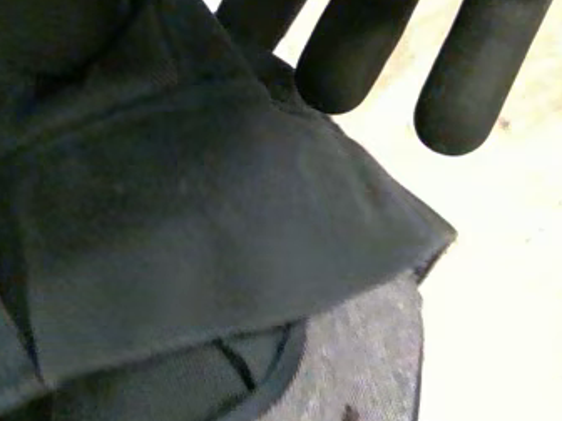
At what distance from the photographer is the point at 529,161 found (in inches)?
23.25

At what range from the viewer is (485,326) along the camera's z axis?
2.062ft

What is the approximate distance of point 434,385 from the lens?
658mm

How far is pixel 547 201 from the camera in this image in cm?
58.6

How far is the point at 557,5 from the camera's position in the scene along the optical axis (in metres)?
0.563

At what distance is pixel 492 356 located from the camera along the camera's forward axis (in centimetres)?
62.8
